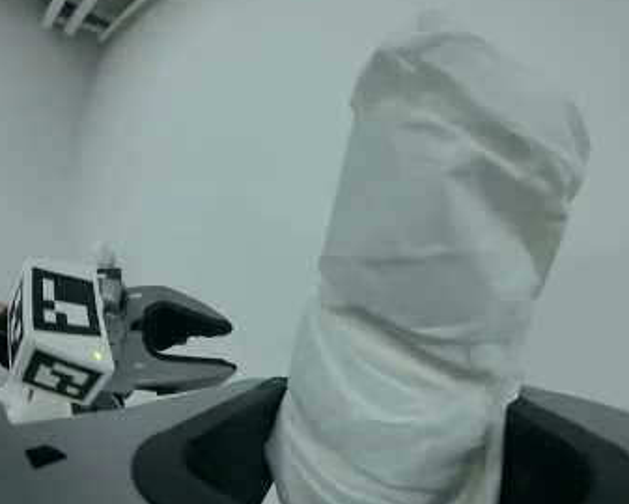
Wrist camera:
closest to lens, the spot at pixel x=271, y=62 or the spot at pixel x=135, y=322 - The spot at pixel x=135, y=322.
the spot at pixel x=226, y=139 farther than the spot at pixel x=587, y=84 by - 18 inches.
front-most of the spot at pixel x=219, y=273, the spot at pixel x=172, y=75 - The spot at pixel x=219, y=273.
